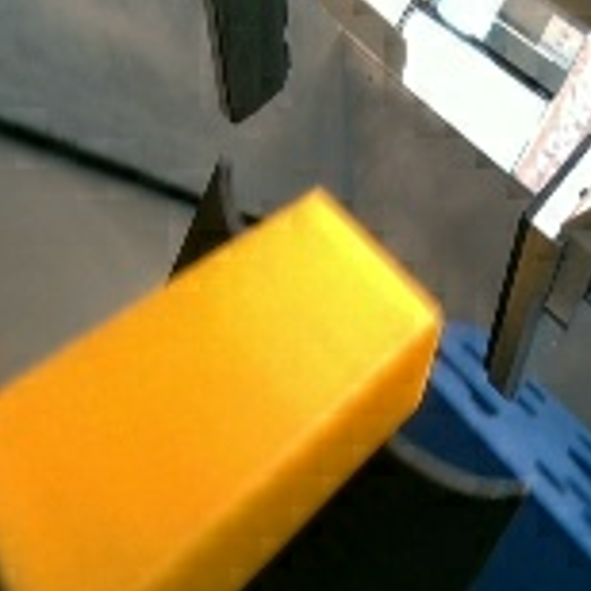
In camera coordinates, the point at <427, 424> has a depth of 0.27 meters.
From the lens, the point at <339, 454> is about 0.13 meters away.
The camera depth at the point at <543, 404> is 0.40 meters.
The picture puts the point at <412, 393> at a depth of 0.14 meters.
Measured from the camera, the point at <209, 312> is 0.14 meters away.
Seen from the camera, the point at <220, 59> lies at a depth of 0.15 meters.
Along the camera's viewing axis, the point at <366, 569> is 0.16 meters out.
